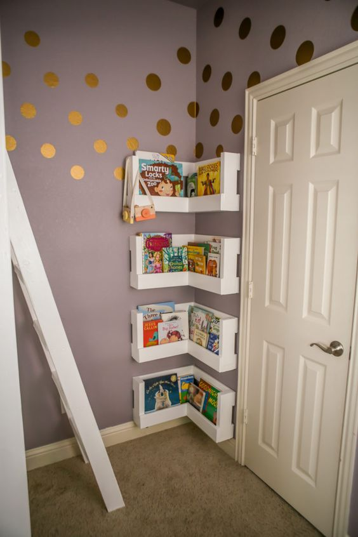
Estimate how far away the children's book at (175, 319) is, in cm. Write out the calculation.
Edge pixels: (182, 310), (182, 339)
True size ≈ 19.8 cm
Size in pixels = 339 - 310 = 29 px
Focal length ≈ 360 px
Distance from the camera = focal length · true size / size in pixels = 360 · 19.8 / 29 = 245.8 cm
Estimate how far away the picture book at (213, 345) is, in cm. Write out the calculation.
Edge pixels: (213, 334), (213, 352)
True size ≈ 11.5 cm
Size in pixels = 352 - 334 = 18 px
Distance from the camera = focal length · true size / size in pixels = 360 · 11.5 / 18 = 230.0 cm
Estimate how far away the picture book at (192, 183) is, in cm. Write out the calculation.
Edge pixels: (192, 173), (191, 197)
True size ≈ 15.4 cm
Size in pixels = √((192 - 191)² + (197 - 173)²) = 24 px
Distance from the camera = focal length · true size / size in pixels = 360 · 15.4 / 24 = 231.0 cm
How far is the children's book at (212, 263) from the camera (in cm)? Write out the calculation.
Edge pixels: (214, 253), (213, 276)
True size ≈ 14.1 cm
Size in pixels = √((214 - 213)² + (276 - 253)²) = 23 px
Distance from the camera = focal length · true size / size in pixels = 360 · 14.1 / 23 = 220.7 cm
